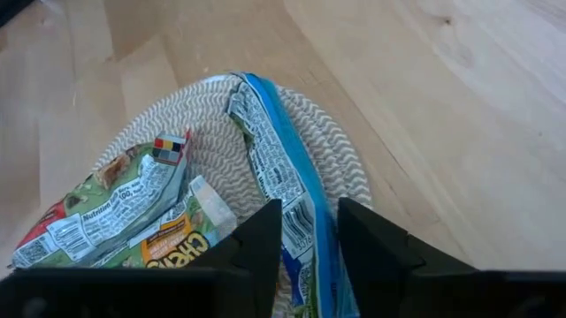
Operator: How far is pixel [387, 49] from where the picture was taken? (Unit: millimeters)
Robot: 167 mm
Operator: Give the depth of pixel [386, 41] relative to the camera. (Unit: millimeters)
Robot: 169 mm
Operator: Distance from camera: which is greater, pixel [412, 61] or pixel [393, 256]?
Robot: Pixel [412, 61]
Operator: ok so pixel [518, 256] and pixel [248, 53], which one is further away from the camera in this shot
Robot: Pixel [248, 53]
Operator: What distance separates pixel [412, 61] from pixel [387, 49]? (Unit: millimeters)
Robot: 17 mm
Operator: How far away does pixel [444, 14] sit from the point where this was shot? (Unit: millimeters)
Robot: 161 mm
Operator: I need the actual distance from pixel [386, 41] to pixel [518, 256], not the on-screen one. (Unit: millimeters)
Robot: 127 mm
